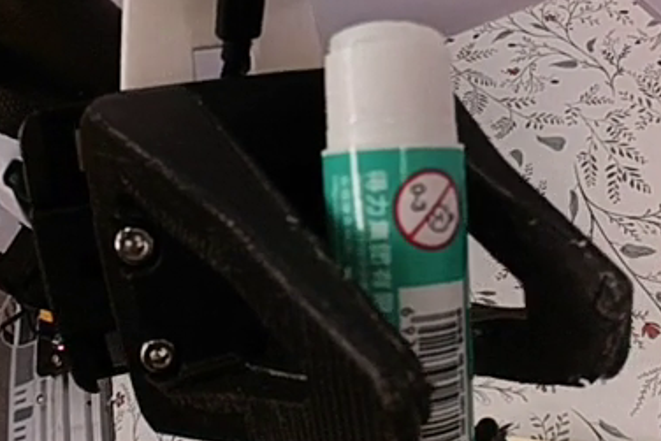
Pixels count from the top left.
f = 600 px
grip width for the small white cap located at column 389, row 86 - 17 mm
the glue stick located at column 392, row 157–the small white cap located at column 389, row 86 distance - 9 mm
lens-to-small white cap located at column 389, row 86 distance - 78 mm
